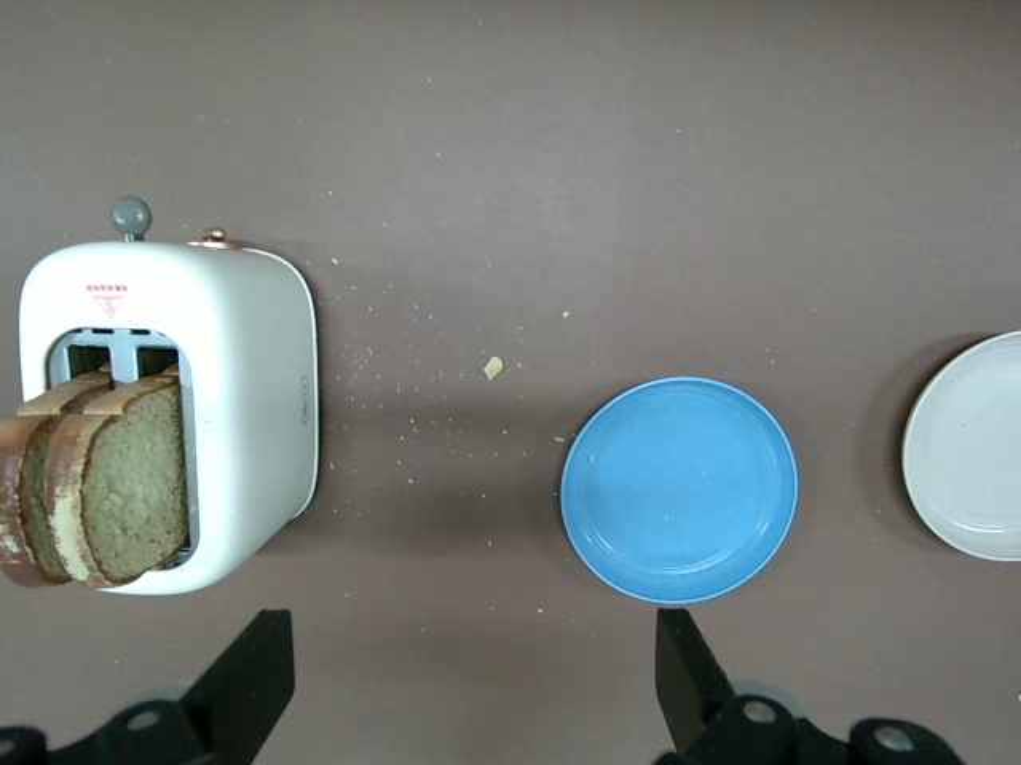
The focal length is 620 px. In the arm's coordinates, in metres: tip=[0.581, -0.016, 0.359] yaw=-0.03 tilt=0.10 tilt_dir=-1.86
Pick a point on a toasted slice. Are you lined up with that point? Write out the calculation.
Toasted slice: at (115, 461)
Going straight down, the gripper lands at: (514, 381)
Offset right in the picture: about -0.208 m
Offset up in the picture: about -0.002 m
Picture right, in the arm's axes = (cos(yaw), sin(yaw)) = (cos(-0.03), sin(-0.03)) = (1.000, -0.030)
Picture up, in the arm's axes = (-sin(yaw), cos(yaw)) = (0.030, 1.000)
Move = offset right * picture right + offset up * picture up = -0.208 * (1.000, -0.030) + (-0.002) * (0.030, 1.000) = (-0.208, 0.004) m
Goal = tip + move = (0.581, -0.016) + (-0.208, 0.004) = (0.373, -0.012) m
Distance to move = sqrt((-0.208)^2 + 0.004^2) = 0.208 m
Lined up (within 0.02 m)? 0.208 >= 0.02, so no
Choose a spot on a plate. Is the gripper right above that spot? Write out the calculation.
Plate: at (678, 486)
Going straight down, the gripper lands at: (514, 381)
Offset right in the picture: about 0.140 m
Offset up in the picture: about -0.095 m
Picture right, in the arm's axes = (cos(yaw), sin(yaw)) = (cos(-0.03), sin(-0.03)) = (1.000, -0.030)
Picture up, in the arm's axes = (-sin(yaw), cos(yaw)) = (0.030, 1.000)
Move = offset right * picture right + offset up * picture up = 0.140 * (1.000, -0.030) + (-0.095) * (0.030, 1.000) = (0.137, -0.099) m
Goal = tip + move = (0.581, -0.016) + (0.137, -0.099) = (0.718, -0.115) m
Distance to move = sqrt(0.137^2 + (-0.099)^2) = 0.169 m
Lined up (within 0.02 m)? 0.169 >= 0.02, so no
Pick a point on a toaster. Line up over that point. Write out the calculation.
Toaster: at (214, 306)
Going straight down, the gripper lands at: (514, 381)
Offset right in the picture: about -0.172 m
Offset up in the picture: about 0.076 m
Picture right, in the arm's axes = (cos(yaw), sin(yaw)) = (cos(-0.03), sin(-0.03)) = (1.000, -0.030)
Picture up, in the arm's axes = (-sin(yaw), cos(yaw)) = (0.030, 1.000)
Move = offset right * picture right + offset up * picture up = -0.172 * (1.000, -0.030) + 0.076 * (0.030, 1.000) = (-0.170, 0.081) m
Goal = tip + move = (0.581, -0.016) + (-0.170, 0.081) = (0.411, 0.065) m
Distance to move = sqrt((-0.170)^2 + 0.081^2) = 0.188 m
Lined up before the move (within 0.02 m)? 0.188 >= 0.02, so no
